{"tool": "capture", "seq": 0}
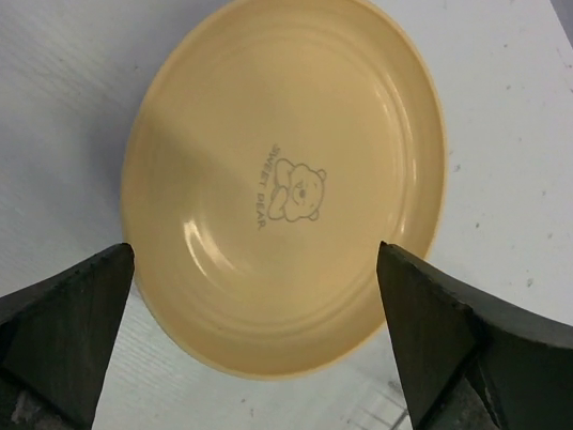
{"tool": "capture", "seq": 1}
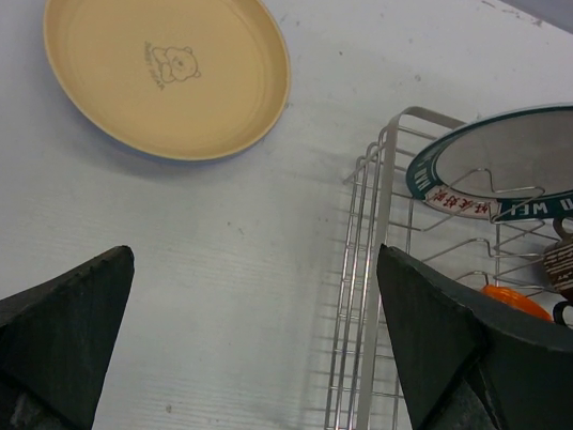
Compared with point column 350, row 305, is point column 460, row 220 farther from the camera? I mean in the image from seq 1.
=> yes
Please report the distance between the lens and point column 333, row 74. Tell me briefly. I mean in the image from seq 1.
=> Point column 333, row 74 is at a depth of 431 mm.
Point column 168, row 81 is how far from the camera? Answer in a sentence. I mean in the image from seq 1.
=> The photo places point column 168, row 81 at a depth of 341 mm.
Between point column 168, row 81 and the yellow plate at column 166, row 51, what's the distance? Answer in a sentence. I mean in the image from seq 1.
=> Measured point to point, point column 168, row 81 and the yellow plate at column 166, row 51 are 28 mm apart.
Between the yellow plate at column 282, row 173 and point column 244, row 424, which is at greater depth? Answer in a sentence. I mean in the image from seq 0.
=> Of the yellow plate at column 282, row 173 and point column 244, row 424, the more distant from the viewpoint is point column 244, row 424.
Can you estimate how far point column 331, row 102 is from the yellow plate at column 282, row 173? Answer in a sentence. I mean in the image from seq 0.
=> The yellow plate at column 282, row 173 and point column 331, row 102 sit about 48 mm from each other.
